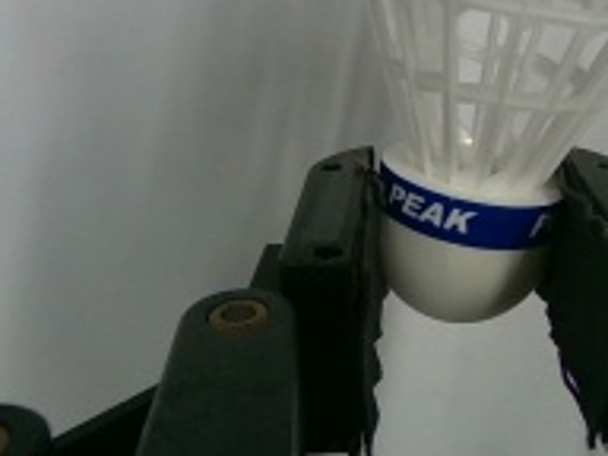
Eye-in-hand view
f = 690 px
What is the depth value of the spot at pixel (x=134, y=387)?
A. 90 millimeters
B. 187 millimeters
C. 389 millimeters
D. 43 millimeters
B

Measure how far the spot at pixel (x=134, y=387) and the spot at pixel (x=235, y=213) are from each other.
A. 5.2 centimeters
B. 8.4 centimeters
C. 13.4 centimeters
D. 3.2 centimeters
A

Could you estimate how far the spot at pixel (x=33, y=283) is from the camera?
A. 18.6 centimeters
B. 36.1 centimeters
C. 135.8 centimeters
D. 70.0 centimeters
A

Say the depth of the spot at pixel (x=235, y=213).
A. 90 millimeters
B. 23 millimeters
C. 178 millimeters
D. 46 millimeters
C

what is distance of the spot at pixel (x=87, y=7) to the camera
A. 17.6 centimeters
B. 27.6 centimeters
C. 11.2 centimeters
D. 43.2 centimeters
A

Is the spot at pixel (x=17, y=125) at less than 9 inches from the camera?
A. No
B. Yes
B

